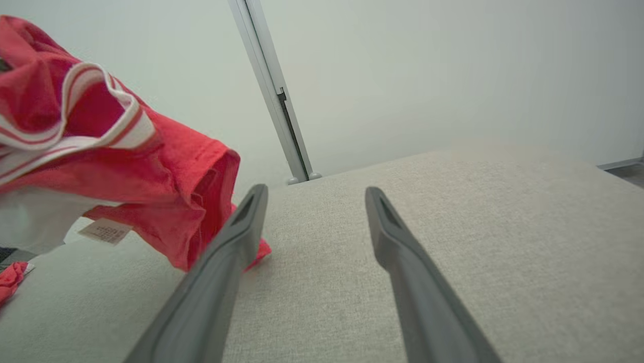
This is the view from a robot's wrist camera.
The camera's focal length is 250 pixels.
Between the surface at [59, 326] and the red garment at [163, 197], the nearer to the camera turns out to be the red garment at [163, 197].
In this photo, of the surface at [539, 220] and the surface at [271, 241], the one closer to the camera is the surface at [539, 220].
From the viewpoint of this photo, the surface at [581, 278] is 18.2 cm away.
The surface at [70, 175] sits 13.3 cm from the camera.
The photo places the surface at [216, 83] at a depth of 65.0 cm.
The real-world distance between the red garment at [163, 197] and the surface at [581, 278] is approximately 31.1 cm.
